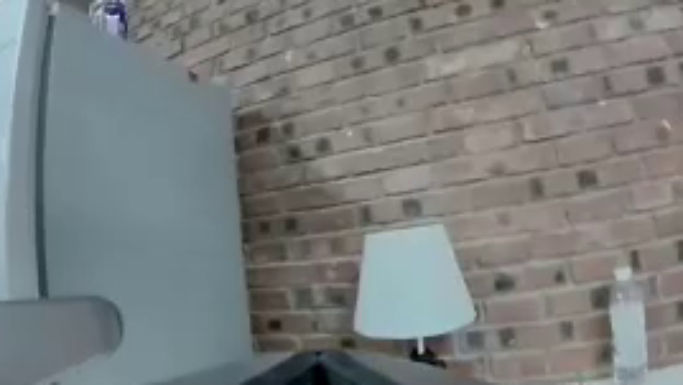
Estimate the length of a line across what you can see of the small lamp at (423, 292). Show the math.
Physical size ≈ 18.1 cm
Opposite edges: (361, 285), (470, 298)
Apparent size = √((470 − 361)² + (298 − 285)²) = 110 px
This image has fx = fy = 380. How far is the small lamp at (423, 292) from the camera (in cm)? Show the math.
Depth = focal length × physical size / apparent size = 380 × 18.1 / 110 = 62.5 cm
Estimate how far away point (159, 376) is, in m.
0.569
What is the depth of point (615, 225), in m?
0.633
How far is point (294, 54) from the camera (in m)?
0.952
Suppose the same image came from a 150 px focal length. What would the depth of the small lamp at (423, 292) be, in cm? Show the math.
Depth = focal length × physical size / apparent size = 150 × 18.1 / 110 = 24.7 cm
